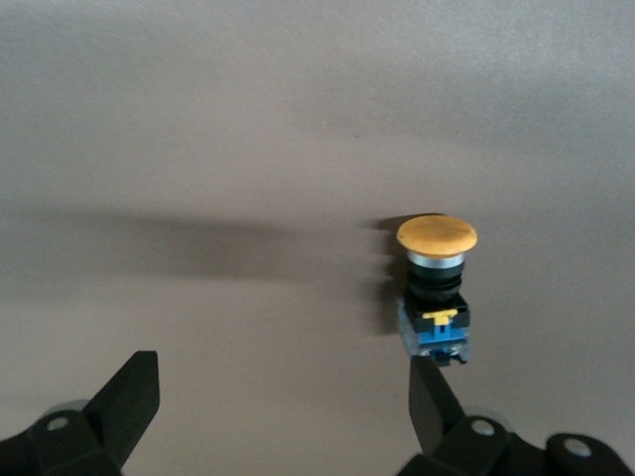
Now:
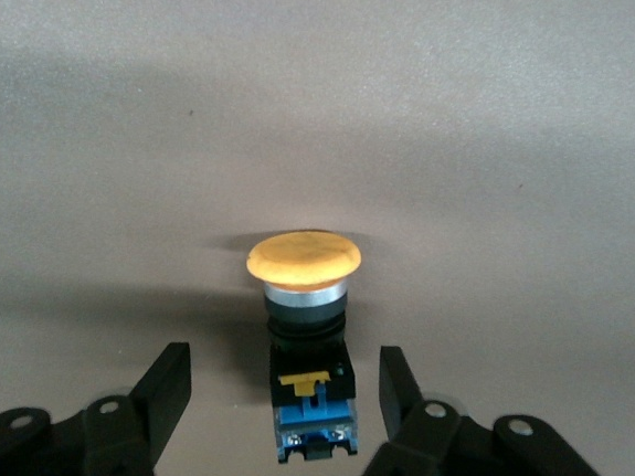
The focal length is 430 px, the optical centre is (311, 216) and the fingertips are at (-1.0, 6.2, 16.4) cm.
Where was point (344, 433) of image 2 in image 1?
[458, 350]
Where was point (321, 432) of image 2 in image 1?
[443, 349]
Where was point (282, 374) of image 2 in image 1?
[423, 311]
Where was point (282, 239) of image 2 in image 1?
[420, 221]
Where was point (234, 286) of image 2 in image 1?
[380, 252]
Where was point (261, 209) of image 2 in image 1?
[401, 200]
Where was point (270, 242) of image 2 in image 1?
[411, 224]
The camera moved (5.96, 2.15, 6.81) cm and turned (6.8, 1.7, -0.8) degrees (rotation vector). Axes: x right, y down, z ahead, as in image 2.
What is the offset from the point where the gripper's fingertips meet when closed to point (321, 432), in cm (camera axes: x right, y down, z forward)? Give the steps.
Same point in image 1: (443, 349)
Lens distortion: small
With the camera's turn undone = (443, 349) rotated by (-6.8, -1.7, 0.8) degrees = (433, 408)
Parallax in x = 433 - 321 = 112 px
Pixels from centre = 433 - 311 = 122 px
Depth = (focal length · move right - pixels from centre · move ahead) / parallax = (430 · 5.96 - 122 · 6.81) / 112 = (2562.8 - 830.82) / 112 = 1731.98 / 112 = 15.5 cm
Right of the camera = (x - centre x) · depth / focal length = (321 - 311) · 15.5 / 430 = 0.4 cm
Down from the camera = (y - centre y) · depth / focal length = (432 - 216) · 15.5 / 430 = 7.8 cm
Offset = (right, down, depth) - fingertips = (0.4, 7.8, 15.5) - (-1.0, 6.2, 16.4) = (1.4, 1.6, -0.9) cm
Is that point where the fingertips would close? maybe
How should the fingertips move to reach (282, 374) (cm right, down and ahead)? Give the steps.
Same point in image 1: (423, 311)
Lens distortion: small
With the camera's turn undone = (423, 311) rotated by (-6.8, -1.7, 0.8) degrees = (411, 367)
Parallax in x = 411 - 282 = 129 px
Pixels from centre = 411 - 311 = 100 px
Depth = (focal length · move right - pixels from centre · move ahead) / parallax = (430 · 5.96 - 100 · 6.81) / 129 = (2562.8 - 681) / 129 = 1881.8 / 129 = 14.6 cm
Right of the camera = (x - centre x) · depth / focal length = (282 - 311) · 14.6 / 430 = -1.0 cm
Down from the camera = (y - centre y) · depth / focal length = (374 - 216) · 14.6 / 430 = 5.4 cm
Offset = (right, down, depth) - fingertips = (-1.0, 5.4, 14.6) - (-1.0, 6.2, 16.4) = (0.0, -0.8, -1.8) cm
Is that point where the fingertips would close? yes
